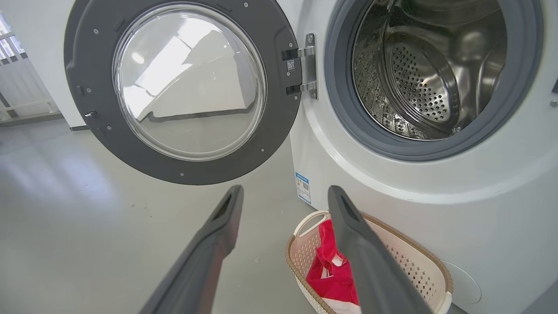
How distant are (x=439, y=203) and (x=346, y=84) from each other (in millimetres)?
321

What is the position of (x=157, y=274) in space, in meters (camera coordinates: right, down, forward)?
(-0.377, 0.310, 0.660)

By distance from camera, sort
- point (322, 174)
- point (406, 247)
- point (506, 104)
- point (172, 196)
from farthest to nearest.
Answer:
point (172, 196) > point (322, 174) > point (406, 247) > point (506, 104)

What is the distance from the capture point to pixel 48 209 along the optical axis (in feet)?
3.47

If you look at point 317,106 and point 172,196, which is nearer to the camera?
point 317,106

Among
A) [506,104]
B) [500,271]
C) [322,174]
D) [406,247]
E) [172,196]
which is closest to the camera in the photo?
[506,104]

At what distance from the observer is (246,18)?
409mm

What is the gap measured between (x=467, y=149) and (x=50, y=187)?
1.94 m

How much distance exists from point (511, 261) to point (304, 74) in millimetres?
515

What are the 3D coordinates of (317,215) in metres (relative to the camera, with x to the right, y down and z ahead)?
(0.098, 0.102, 0.541)

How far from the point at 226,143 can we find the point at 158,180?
82.6 centimetres

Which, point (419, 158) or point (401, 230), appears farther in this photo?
point (401, 230)

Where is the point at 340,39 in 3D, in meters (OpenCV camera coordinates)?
(0.125, -0.277, 0.430)

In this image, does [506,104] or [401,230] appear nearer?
[506,104]

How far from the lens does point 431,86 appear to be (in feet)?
2.09

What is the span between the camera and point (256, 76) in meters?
0.46

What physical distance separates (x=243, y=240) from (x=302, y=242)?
0.26 metres

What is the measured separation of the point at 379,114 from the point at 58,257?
1264 millimetres

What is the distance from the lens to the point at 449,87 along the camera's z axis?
599mm

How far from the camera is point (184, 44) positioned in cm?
39.5

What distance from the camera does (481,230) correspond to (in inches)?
13.33

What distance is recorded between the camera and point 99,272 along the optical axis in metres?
0.69

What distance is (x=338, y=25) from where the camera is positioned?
1.334ft
